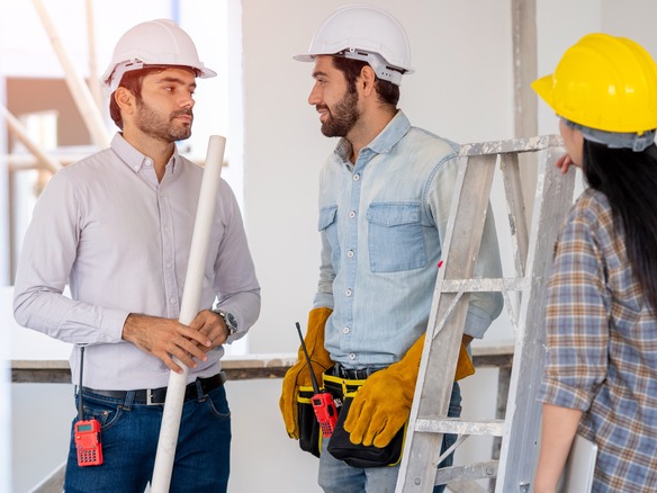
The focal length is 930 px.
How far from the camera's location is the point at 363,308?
2.21 meters

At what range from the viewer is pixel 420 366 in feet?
6.62

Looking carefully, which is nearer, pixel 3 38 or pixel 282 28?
pixel 282 28

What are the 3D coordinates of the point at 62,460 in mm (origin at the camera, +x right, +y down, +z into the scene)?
(-1184, 954, 4165)

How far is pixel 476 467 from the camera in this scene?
2143mm

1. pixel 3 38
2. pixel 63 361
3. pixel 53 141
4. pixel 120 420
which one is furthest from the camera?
pixel 53 141

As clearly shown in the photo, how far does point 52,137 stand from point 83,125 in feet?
1.49

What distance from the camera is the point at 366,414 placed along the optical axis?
2054 mm

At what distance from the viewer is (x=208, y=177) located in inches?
81.6

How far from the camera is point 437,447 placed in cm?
204

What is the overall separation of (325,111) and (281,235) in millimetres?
1748

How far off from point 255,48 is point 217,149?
6.44 ft

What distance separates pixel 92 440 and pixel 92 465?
68mm

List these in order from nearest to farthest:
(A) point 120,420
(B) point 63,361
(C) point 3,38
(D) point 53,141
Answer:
(A) point 120,420
(B) point 63,361
(C) point 3,38
(D) point 53,141

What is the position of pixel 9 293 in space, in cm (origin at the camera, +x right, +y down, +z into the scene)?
(-186, 27, 547)

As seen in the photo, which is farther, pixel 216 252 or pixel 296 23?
pixel 296 23

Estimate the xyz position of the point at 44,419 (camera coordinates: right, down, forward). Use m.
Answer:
(-1.23, 0.75, 4.06)

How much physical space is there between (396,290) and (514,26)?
228 centimetres

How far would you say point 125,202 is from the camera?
2.23m

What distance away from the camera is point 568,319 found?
4.97ft

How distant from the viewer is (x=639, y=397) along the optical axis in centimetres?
153

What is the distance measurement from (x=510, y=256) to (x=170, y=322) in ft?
7.88
